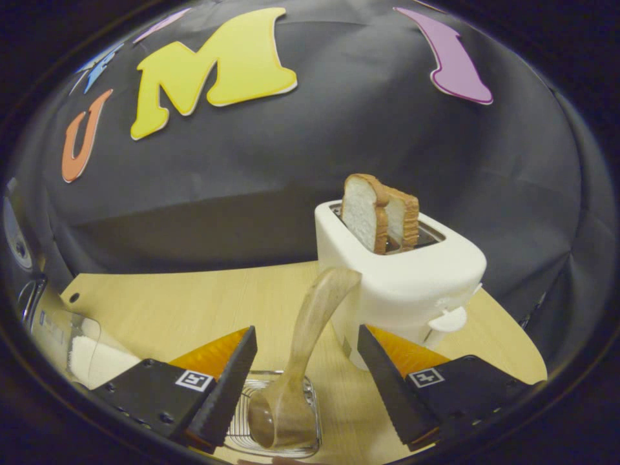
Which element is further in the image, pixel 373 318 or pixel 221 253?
pixel 221 253

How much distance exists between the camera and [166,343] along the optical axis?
0.769 feet

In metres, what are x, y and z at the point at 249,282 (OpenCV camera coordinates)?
(-0.115, 0.106, 0.384)

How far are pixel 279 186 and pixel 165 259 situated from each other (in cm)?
34.2

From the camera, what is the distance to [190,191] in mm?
326

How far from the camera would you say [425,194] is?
0.345 m

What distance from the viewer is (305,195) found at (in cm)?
33.1

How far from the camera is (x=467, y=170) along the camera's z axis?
1.015ft

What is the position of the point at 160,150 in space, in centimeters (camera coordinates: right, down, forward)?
(-27.2, -18.3, 29.5)

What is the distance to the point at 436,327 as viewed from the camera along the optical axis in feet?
0.408

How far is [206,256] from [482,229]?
61.8 centimetres

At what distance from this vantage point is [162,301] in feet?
1.088

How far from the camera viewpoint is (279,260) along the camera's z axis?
427 mm

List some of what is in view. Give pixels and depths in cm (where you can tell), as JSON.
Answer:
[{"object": "chopstick holder", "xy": [272, 413]}, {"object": "wooden spoon", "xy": [305, 349]}, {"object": "toaster", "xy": [408, 278], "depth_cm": 13.5}]

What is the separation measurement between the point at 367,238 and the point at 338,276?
0.306ft

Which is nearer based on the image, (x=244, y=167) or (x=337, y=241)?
(x=337, y=241)

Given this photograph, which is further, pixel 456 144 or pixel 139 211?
pixel 139 211

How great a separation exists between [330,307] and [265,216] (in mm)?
259
